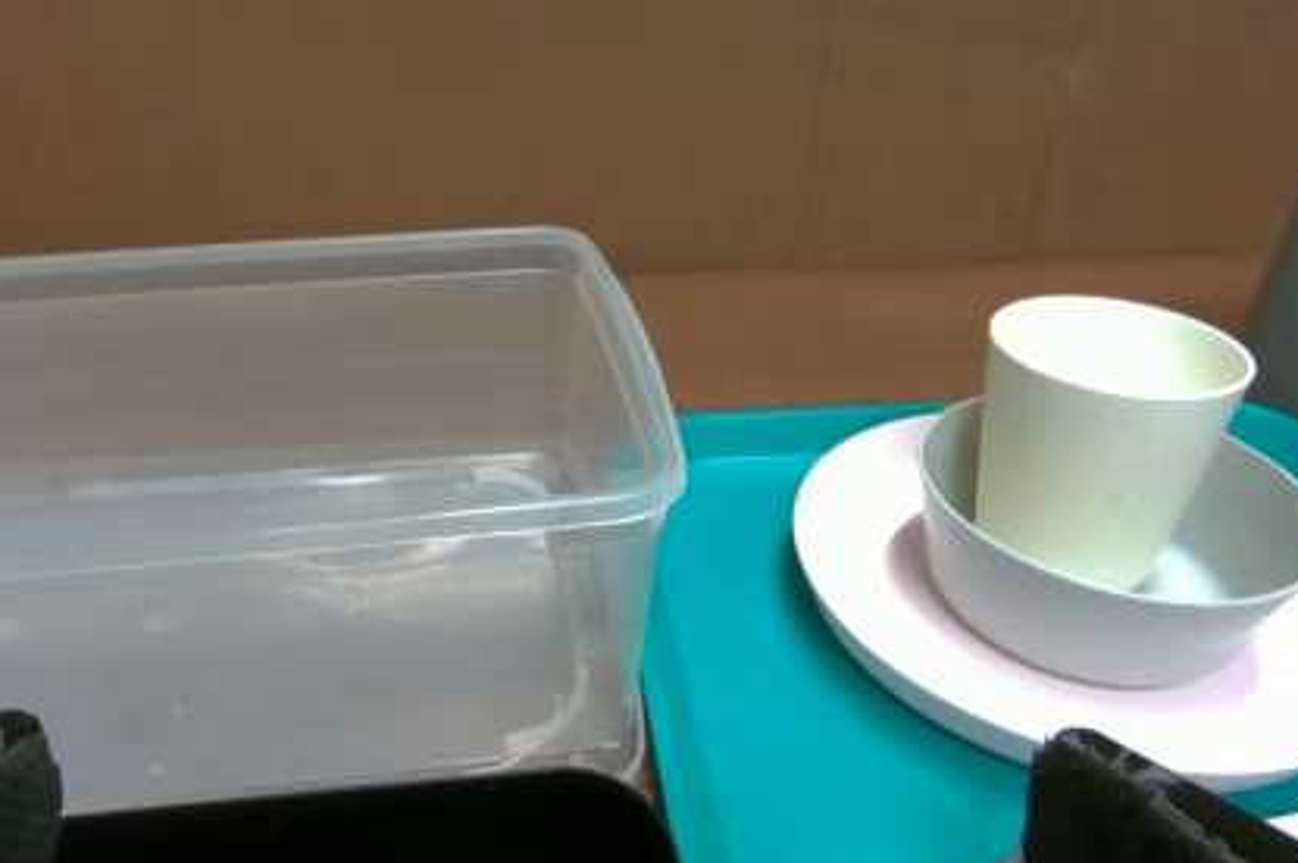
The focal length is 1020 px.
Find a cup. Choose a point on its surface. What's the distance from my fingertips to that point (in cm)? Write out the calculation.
Where the fingertips would meet: pixel (536, 768), depth ≈ 9.5 cm
Cup: pixel (1077, 486), depth ≈ 31.7 cm
Ahead = object depth - fingertip depth = 31.7 - 9.5 = 22.2 cm
Right of the fingertips ≈ 16.7 cm
Down from the fingertips ≈ -0.9 cm
Total distance = √(ahead² + right² + down²) = √(22.2² + 16.7² + (-0.9)²) = 27.8 cm
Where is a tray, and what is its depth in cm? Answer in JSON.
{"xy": [846, 817], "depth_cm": 27.3}
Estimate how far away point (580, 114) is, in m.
0.570
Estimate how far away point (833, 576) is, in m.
0.336
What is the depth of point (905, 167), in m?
0.599
